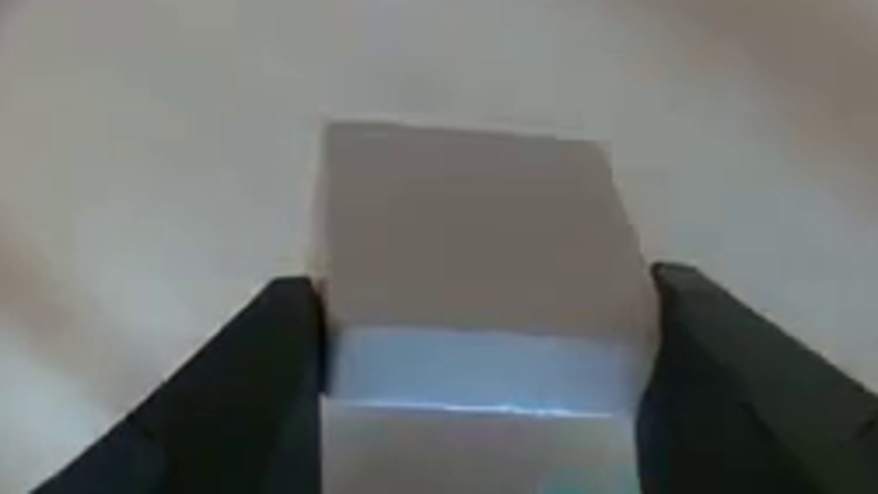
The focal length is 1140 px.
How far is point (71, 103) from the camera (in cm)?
34.8
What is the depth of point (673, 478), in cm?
8.7
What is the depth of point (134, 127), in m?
0.34
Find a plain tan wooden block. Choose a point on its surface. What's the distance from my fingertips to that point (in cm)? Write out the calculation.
Where the fingertips would meet: at (452, 328), depth ≈ 10.9 cm
Plain tan wooden block: at (491, 303), depth ≈ 9.8 cm
Ahead = object depth - fingertip depth = 9.8 - 10.9 = -1.1 cm
Right of the fingertips ≈ 0.2 cm
Down from the fingertips ≈ -0.4 cm
Straight-line distance = √(ahead² + right² + down²) = √((-1.1)² + 0.2² + (-0.4)²) = 1.2 cm
